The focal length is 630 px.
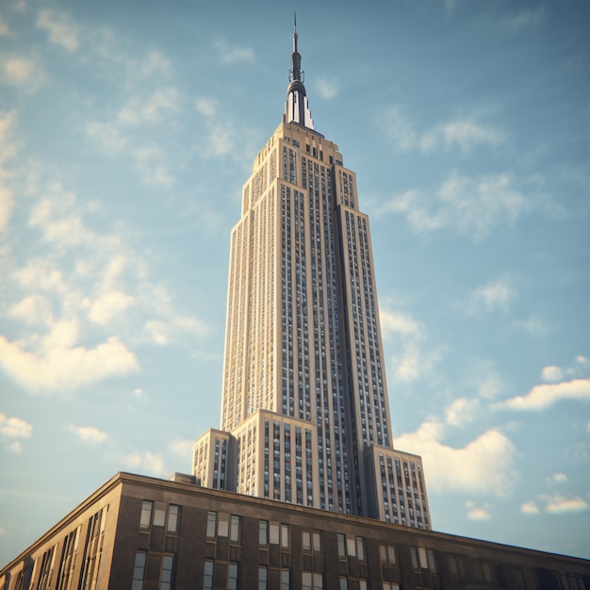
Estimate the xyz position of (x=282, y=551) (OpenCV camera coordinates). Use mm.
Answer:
(-1197, 24164, 59500)

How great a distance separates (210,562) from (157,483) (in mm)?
8304

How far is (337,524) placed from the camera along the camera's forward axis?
210 ft

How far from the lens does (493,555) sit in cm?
7006

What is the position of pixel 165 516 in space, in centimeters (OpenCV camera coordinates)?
(-1141, 1953, 5566)

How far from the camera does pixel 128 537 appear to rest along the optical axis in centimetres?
5312

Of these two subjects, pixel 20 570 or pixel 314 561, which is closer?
pixel 314 561

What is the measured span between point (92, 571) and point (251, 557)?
1375 cm

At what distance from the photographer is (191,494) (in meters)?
58.1

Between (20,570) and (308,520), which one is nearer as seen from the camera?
(308,520)

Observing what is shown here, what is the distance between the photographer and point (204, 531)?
186 ft

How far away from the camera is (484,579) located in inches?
2689

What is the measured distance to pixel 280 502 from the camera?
62062 mm

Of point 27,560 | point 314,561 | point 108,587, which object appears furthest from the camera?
point 27,560

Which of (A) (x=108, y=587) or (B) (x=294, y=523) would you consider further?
(B) (x=294, y=523)

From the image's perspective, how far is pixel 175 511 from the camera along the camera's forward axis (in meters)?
56.5

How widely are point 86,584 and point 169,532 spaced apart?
8.14m

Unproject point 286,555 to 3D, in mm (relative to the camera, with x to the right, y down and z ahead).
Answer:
(-754, 24532, 59531)

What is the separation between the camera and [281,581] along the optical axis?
58062mm

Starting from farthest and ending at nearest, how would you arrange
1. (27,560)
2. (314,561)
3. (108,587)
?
(27,560)
(314,561)
(108,587)

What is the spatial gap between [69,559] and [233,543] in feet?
55.2

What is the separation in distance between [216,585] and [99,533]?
11290 mm

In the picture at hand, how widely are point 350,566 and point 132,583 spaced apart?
2173 centimetres
